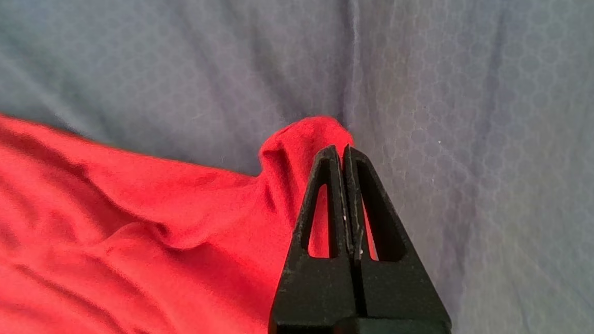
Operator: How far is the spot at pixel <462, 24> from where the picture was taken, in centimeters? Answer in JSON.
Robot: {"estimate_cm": 13.5}
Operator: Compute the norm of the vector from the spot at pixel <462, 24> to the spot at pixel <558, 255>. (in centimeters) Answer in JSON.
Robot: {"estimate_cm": 10.7}
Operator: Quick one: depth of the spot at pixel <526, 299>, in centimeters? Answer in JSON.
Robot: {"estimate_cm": 14.2}
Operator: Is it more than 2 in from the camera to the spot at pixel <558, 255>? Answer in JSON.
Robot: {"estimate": true}
